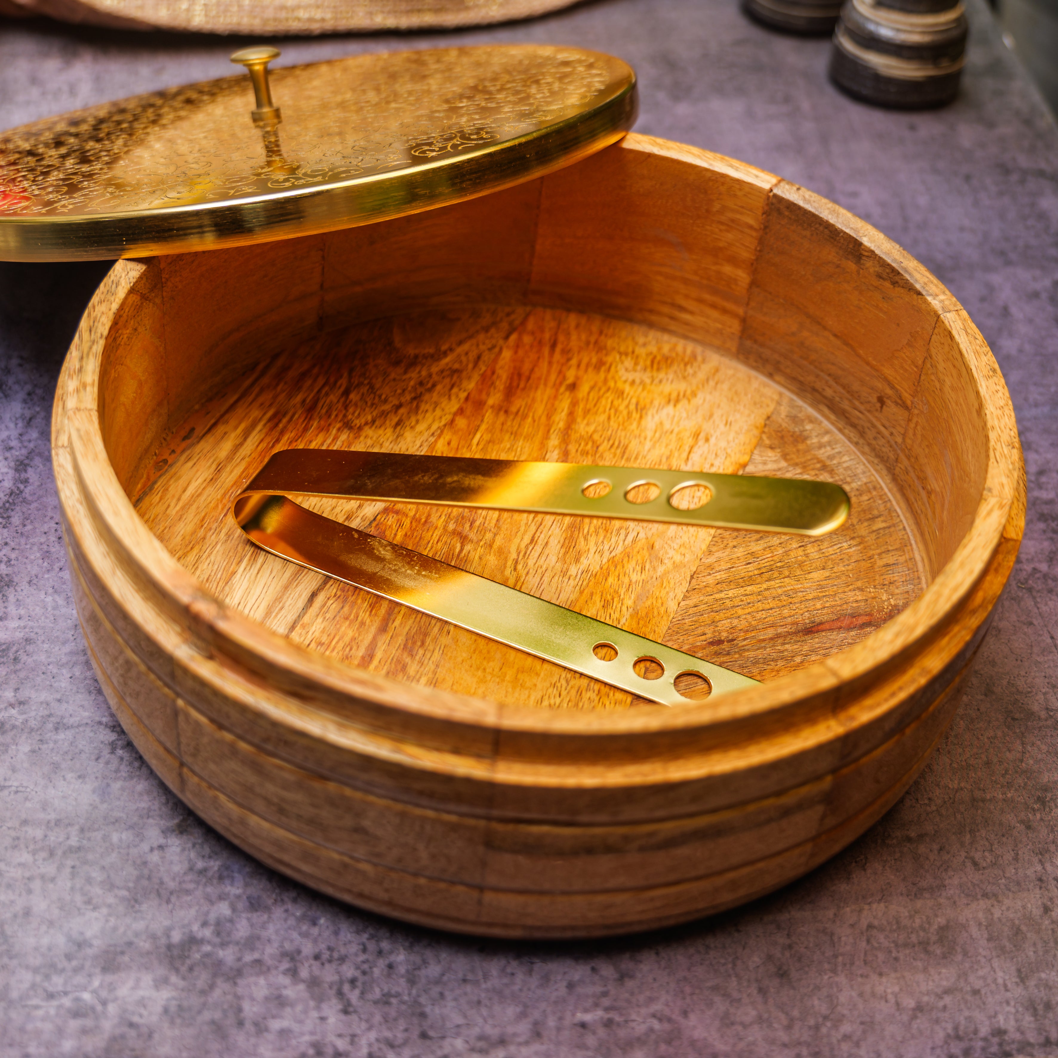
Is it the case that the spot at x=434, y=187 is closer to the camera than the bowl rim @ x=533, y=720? No.
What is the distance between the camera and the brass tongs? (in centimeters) 49.4
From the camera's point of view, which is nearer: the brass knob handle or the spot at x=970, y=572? spot at x=970, y=572
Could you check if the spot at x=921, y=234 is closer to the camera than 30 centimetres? No.
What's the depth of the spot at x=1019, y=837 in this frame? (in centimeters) 45.1
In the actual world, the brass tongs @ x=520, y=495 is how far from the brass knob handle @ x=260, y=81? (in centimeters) 13.2
